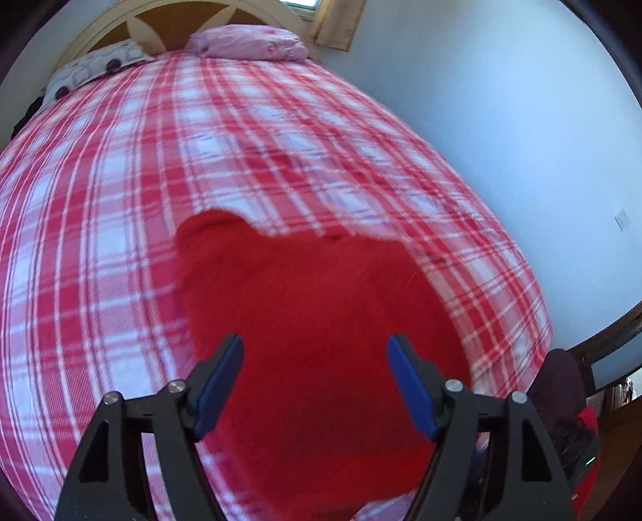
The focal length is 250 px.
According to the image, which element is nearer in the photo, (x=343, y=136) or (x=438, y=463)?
(x=438, y=463)

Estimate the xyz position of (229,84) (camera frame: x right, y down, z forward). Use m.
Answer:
(-0.256, -0.572, 0.549)

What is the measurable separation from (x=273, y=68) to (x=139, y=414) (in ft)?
3.730

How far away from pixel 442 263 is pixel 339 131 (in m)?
0.381

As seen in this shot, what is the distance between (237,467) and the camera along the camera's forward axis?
0.139 meters

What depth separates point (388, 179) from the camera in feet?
1.417

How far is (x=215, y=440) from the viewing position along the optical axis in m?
0.147

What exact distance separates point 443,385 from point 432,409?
1.1cm

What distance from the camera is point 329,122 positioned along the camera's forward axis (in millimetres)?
522

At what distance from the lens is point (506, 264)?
410mm

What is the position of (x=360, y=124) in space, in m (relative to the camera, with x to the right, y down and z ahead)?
(0.126, -0.410, 0.578)

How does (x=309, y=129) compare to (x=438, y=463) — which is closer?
(x=438, y=463)

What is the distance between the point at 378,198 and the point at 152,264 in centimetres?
33.4

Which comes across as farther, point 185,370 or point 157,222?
point 157,222

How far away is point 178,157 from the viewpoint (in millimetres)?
312

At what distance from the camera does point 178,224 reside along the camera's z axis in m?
0.245

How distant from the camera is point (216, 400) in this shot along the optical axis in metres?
0.078
